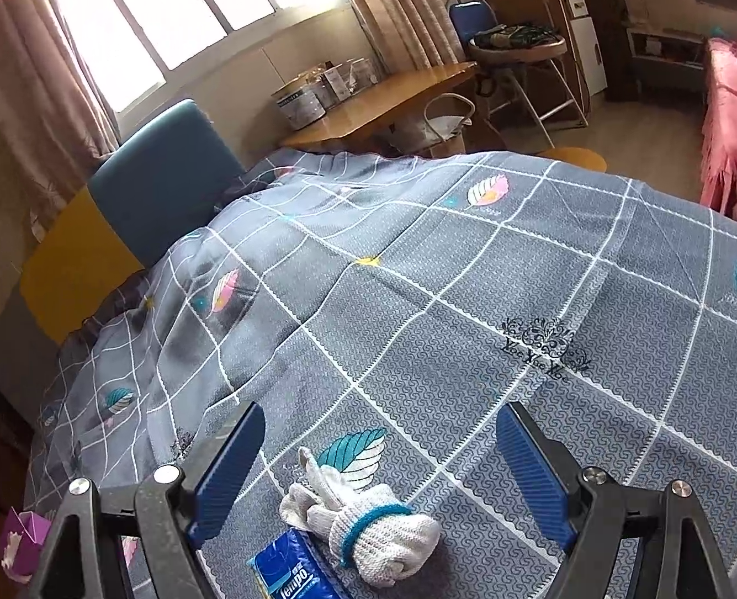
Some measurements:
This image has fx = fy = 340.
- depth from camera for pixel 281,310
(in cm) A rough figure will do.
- 38 cm
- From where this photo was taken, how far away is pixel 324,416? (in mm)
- 271 mm
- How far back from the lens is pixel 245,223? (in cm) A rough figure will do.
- 53 cm
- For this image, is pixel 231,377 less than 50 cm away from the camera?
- yep
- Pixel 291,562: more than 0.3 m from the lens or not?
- nope
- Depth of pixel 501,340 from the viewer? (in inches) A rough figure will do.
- 10 in
